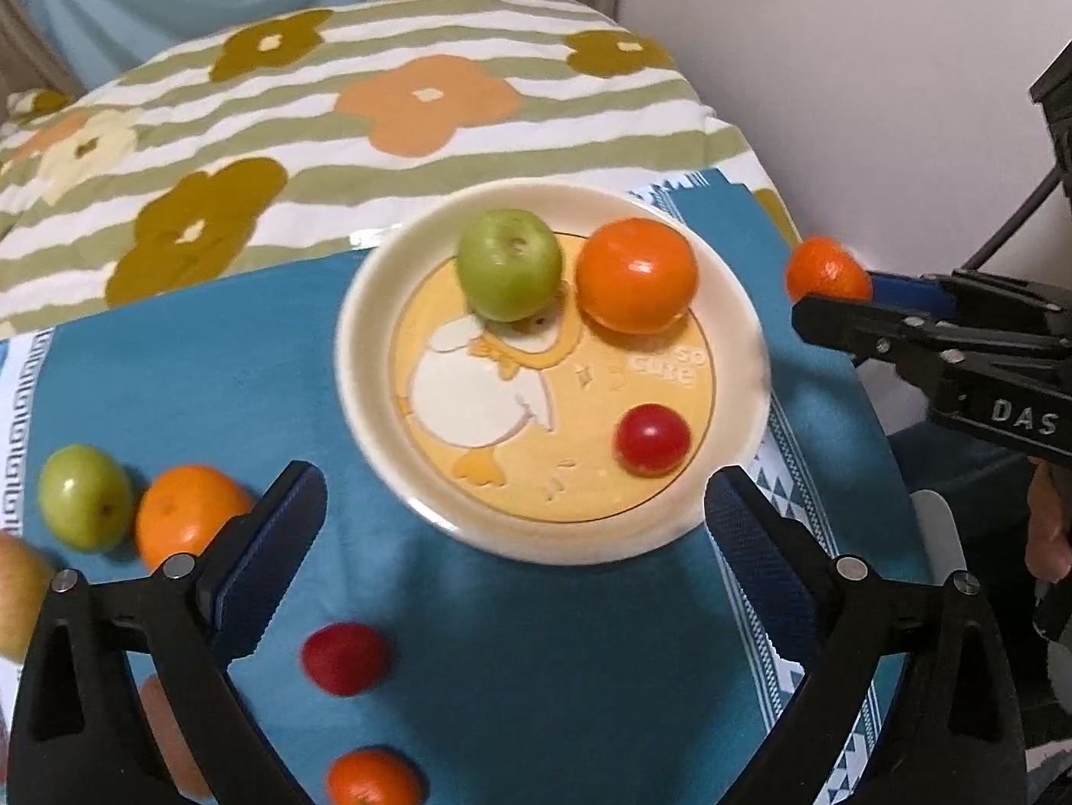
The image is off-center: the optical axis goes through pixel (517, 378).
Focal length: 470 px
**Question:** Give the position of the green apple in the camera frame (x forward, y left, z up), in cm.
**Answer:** (20.3, 0.3, 3.0)

